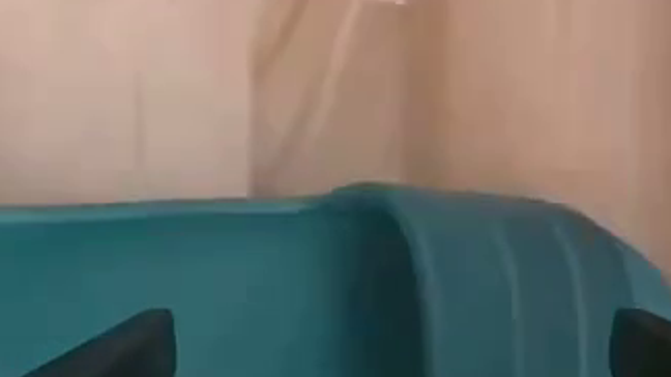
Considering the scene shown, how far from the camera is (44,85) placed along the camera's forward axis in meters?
0.159

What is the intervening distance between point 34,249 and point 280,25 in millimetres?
85

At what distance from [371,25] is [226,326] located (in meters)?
0.094

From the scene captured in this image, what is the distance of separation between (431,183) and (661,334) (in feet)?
0.354

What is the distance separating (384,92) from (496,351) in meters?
0.090

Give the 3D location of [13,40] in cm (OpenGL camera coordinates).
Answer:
(-7.5, 3.4, -15.7)

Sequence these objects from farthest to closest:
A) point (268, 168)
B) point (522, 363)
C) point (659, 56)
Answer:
1. point (659, 56)
2. point (268, 168)
3. point (522, 363)

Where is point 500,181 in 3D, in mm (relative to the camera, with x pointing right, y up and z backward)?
(52, 2, -211)

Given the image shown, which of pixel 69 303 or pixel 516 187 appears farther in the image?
pixel 516 187

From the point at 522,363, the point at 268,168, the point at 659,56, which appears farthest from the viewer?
the point at 659,56

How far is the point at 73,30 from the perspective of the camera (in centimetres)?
16.2

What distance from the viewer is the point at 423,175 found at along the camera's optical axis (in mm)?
196

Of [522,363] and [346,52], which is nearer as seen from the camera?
[522,363]

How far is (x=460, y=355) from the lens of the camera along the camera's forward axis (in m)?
0.129

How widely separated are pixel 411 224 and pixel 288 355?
0.186 feet

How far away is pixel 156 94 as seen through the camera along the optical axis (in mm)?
170

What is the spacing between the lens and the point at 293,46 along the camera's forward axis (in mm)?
185

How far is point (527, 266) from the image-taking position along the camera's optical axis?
0.457 ft

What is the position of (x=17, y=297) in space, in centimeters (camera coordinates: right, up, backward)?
(-7.0, -2.4, -14.6)

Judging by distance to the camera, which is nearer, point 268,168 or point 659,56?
point 268,168

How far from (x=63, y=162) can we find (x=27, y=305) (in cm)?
3.4

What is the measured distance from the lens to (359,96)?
0.193 m

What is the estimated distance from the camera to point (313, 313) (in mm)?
173
